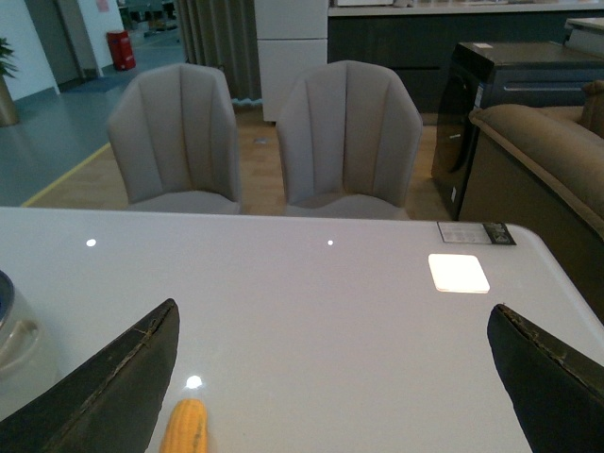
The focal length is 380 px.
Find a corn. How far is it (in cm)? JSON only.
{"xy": [186, 427], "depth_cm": 37.7}
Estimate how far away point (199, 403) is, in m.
0.41
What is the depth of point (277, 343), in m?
0.53
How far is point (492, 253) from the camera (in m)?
0.71
